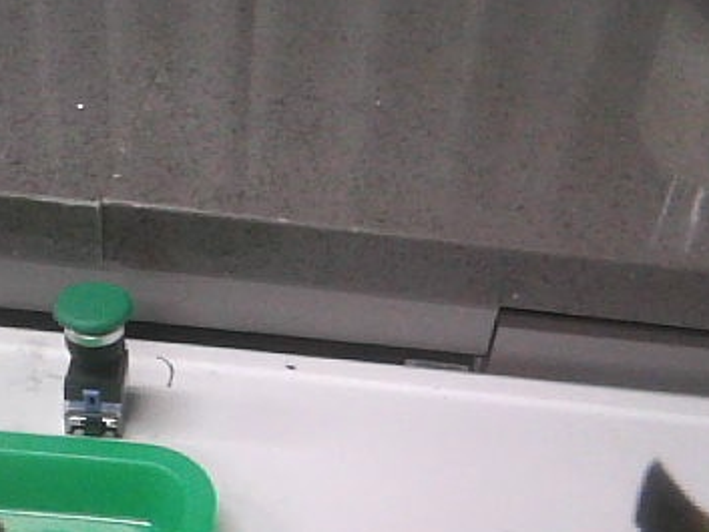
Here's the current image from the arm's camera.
To grasp the green button, the gripper must open about 4 cm.
